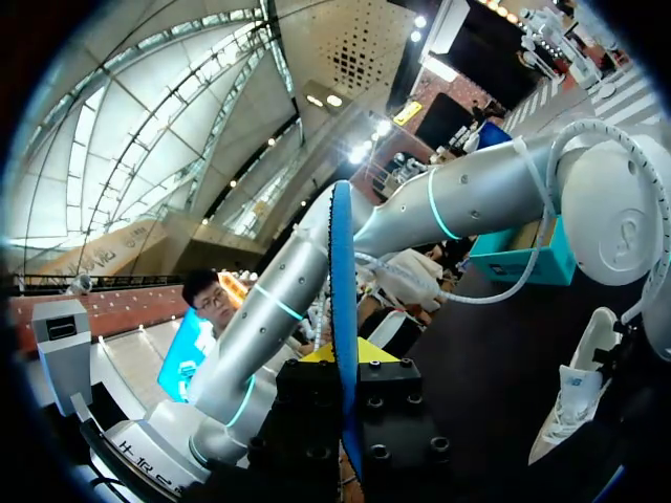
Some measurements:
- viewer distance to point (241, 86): 11.6 feet
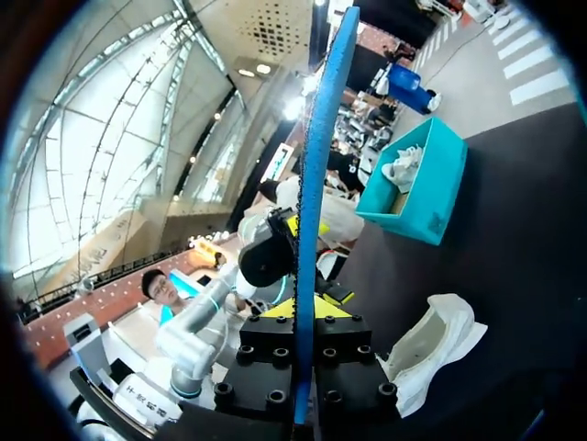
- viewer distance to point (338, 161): 6.1 feet
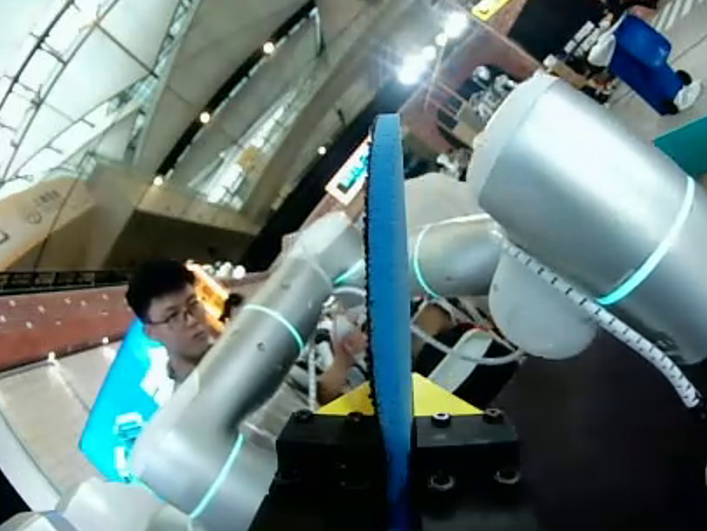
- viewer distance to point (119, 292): 12.5 feet
